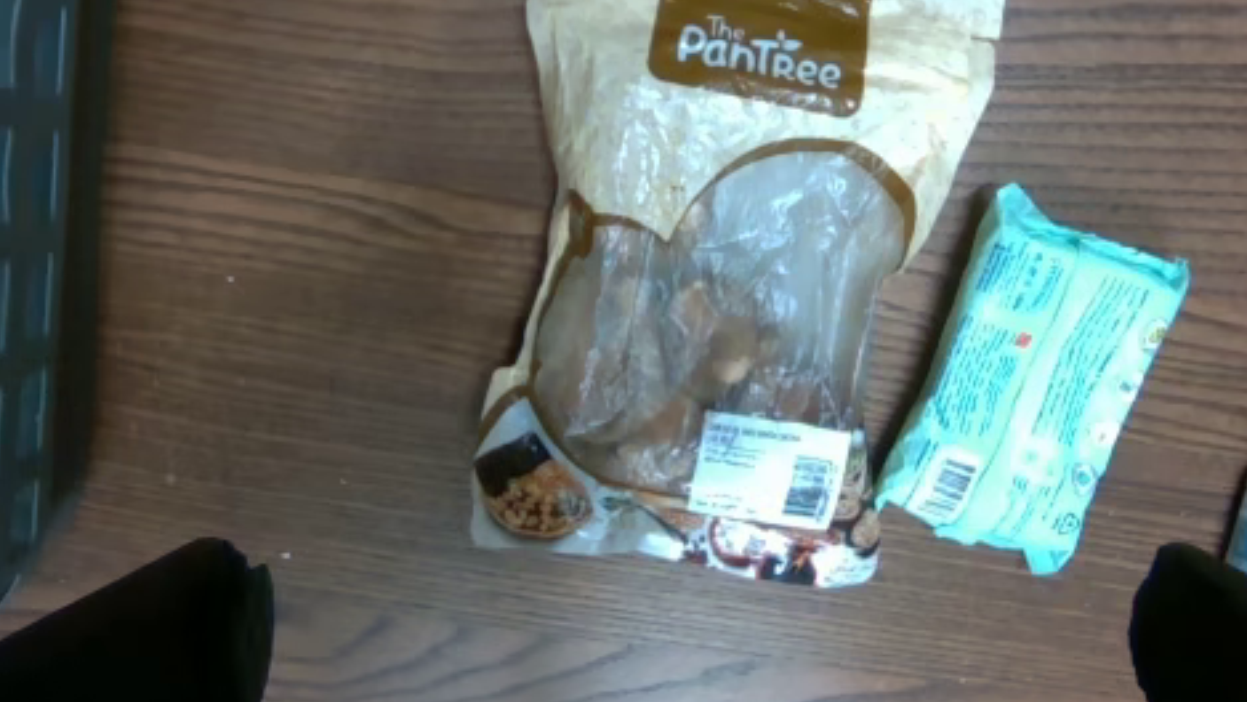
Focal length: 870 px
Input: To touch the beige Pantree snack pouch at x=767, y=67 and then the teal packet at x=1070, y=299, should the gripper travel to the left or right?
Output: right
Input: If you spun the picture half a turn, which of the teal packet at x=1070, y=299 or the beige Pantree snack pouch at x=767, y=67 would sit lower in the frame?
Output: the beige Pantree snack pouch
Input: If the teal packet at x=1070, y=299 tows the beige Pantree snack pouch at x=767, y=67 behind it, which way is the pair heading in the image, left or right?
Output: right
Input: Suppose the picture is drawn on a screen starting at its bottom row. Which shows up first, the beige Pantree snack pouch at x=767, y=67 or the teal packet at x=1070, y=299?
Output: the teal packet
